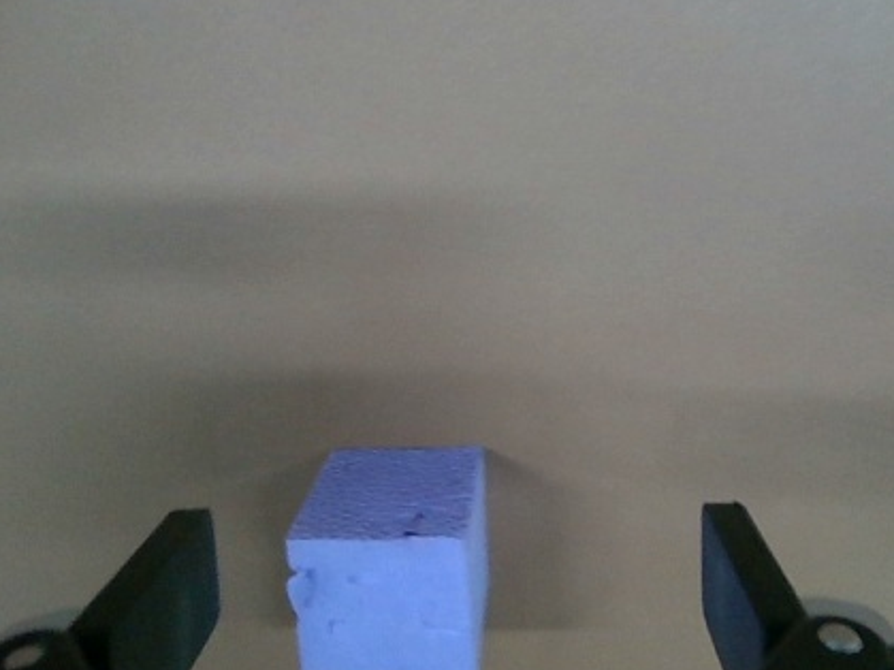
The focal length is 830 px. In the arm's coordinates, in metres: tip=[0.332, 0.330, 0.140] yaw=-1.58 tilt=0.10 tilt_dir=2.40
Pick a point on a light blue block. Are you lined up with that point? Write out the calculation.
Light blue block: pixel (389, 530)
Where the gripper would land: (507, 307)
Gap right in the image ~ -0.033 m
Gap up in the image ~ -0.053 m
Image right, in the arm's axes = (cos(yaw), sin(yaw)) = (cos(-1.58), sin(-1.58)) = (-0.009, -1.000)
Image up, in the arm's axes = (-sin(yaw), cos(yaw)) = (1.000, -0.009)
Move = gap right * image right + gap up * image up = -0.033 * (-0.009, -1.000) + (-0.053) * (1.000, -0.009) = (-0.053, 0.033) m
New position = tip + move = (0.332, 0.330) + (-0.053, 0.033) = (0.279, 0.363) m
Length of the move = sqrt((-0.053)**2 + 0.033**2) = 0.062 m
Lined up (within 0.02 m)? 0.062 >= 0.02, so no
